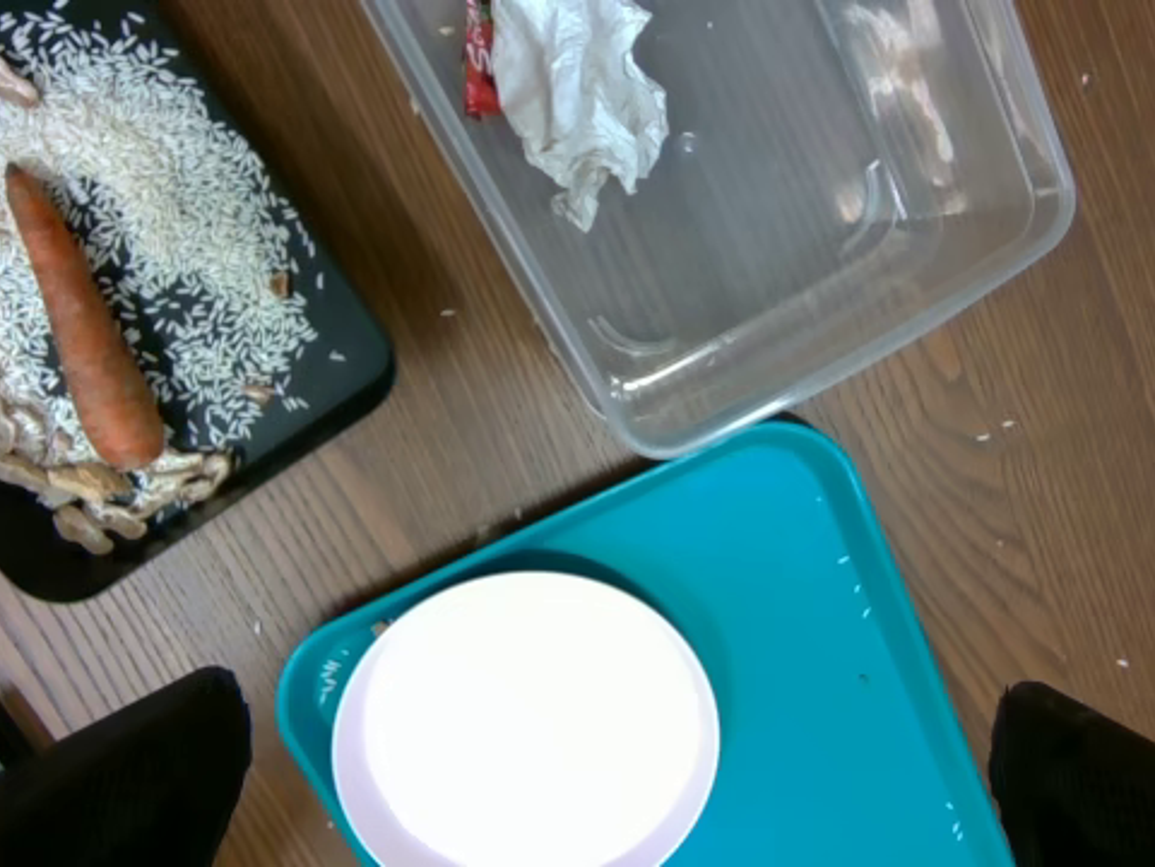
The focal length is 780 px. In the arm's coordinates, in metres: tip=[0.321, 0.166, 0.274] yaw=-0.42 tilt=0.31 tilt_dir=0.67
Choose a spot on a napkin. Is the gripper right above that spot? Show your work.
Napkin: pixel (585, 99)
Where the gripper would land: (534, 403)
Offset right in the image ≈ 0.019 m
Offset up in the image ≈ 0.124 m
Image right, in the arm's axes = (cos(yaw), sin(yaw)) = (cos(-0.42), sin(-0.42)) = (0.913, -0.408)
Image up, in the arm's axes = (-sin(yaw), cos(yaw)) = (0.408, 0.913)
Move = offset right · image right + offset up · image up = 0.019 · (0.913, -0.408) + 0.124 · (0.408, 0.913) = (0.068, 0.105) m
Goal = tip + move = (0.321, 0.166) + (0.068, 0.105) = (0.389, 0.271) m
Length of the move = √(0.068² + 0.105²) = 0.125 m
Lined up (within 0.02 m)? 0.125 ≥ 0.02, so no
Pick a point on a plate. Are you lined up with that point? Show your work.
Plate: pixel (528, 726)
Where the gripper would land: (534, 403)
Offset right in the image ≈ -0.006 m
Offset up in the image ≈ -0.157 m
Image right, in the arm's axes = (cos(yaw), sin(yaw)) = (cos(-0.42), sin(-0.42)) = (0.913, -0.408)
Image up, in the arm's axes = (-sin(yaw), cos(yaw)) = (0.408, 0.913)
Move = offset right · image right + offset up · image up = -0.006 · (0.913, -0.408) + (-0.157) · (0.408, 0.913) = (-0.070, -0.141) m
Goal = tip + move = (0.321, 0.166) + (-0.070, -0.141) = (0.251, 0.025) m
Length of the move = √((-0.070)² + (-0.141)²) = 0.157 m
Lined up (within 0.02 m)? 0.157 ≥ 0.02, so no
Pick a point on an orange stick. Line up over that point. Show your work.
Orange stick: pixel (83, 326)
Where the gripper would land: (534, 403)
Offset right in the image ≈ -0.180 m
Offset up in the image ≈ 0.038 m
Image right, in the arm's axes = (cos(yaw), sin(yaw)) = (cos(-0.42), sin(-0.42)) = (0.913, -0.408)
Image up, in the arm's axes = (-sin(yaw), cos(yaw)) = (0.408, 0.913)
Move = offset right · image right + offset up · image up = -0.180 · (0.913, -0.408) + 0.038 · (0.408, 0.913) = (-0.149, 0.108) m
Goal = tip + move = (0.321, 0.166) + (-0.149, 0.108) = (0.172, 0.274) m
Length of the move = √((-0.149)² + 0.108²) = 0.184 m
Lined up before the move (within 0.02 m)? 0.184 ≥ 0.02, so no
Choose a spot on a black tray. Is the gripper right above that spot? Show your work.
Black tray: pixel (297, 410)
Where the gripper would land: (534, 403)
Offset right in the image ≈ -0.106 m
Offset up in the image ≈ 0.000 m
Image right, in the arm's axes = (cos(yaw), sin(yaw)) = (cos(-0.42), sin(-0.42)) = (0.913, -0.408)
Image up, in the arm's axes = (-sin(yaw), cos(yaw)) = (0.408, 0.913)
Move = offset right · image right + offset up · image up = -0.106 · (0.913, -0.408) + 0.000 · (0.408, 0.913) = (-0.097, 0.043) m
Goal = tip + move = (0.321, 0.166) + (-0.097, 0.043) = (0.224, 0.209) m
Length of the move = √((-0.097)² + 0.043²) = 0.106 m
Lined up (within 0.02 m)? 0.106 ≥ 0.02, so no
